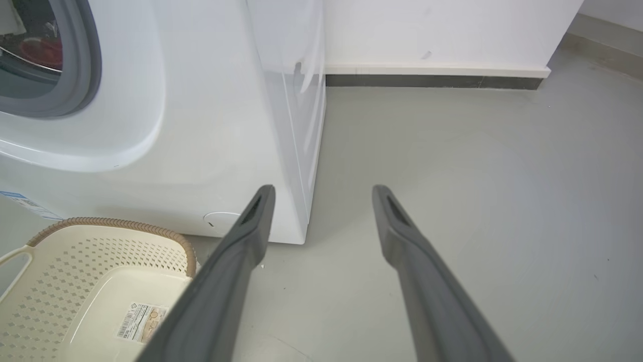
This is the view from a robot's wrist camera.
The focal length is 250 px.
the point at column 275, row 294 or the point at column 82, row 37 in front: the point at column 82, row 37
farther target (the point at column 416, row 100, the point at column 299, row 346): the point at column 416, row 100
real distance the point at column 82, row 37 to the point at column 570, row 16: 102.0 cm
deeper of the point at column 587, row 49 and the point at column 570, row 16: the point at column 587, row 49
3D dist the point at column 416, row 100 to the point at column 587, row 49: 76.3 cm
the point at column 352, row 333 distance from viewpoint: 40.5 cm
